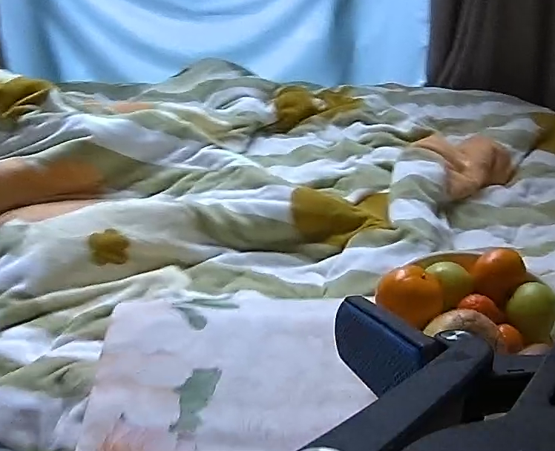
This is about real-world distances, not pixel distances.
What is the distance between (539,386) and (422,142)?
3.431 feet

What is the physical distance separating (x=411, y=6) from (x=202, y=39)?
0.651 metres

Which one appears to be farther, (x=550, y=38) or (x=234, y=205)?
(x=550, y=38)

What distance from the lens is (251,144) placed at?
117.9 cm

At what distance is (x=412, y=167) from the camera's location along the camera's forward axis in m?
0.988

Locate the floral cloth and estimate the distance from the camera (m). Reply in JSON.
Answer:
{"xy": [230, 371], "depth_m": 0.446}

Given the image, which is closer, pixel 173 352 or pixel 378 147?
pixel 173 352

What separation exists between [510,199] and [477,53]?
0.652 m

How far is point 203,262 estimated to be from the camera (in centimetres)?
84.8

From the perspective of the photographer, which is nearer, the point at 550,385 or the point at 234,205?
the point at 550,385

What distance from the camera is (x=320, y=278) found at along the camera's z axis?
2.706 ft

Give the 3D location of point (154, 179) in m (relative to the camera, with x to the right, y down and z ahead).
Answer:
(-0.224, -0.084, 0.994)

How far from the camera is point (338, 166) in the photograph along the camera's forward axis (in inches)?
42.82

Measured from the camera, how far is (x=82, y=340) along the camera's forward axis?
70.9 cm

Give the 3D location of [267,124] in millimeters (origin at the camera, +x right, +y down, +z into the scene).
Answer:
(-20, -225, 1228)

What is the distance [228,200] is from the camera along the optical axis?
0.908 metres

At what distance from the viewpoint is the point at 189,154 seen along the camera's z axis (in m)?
1.039

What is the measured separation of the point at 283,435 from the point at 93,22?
1436 mm
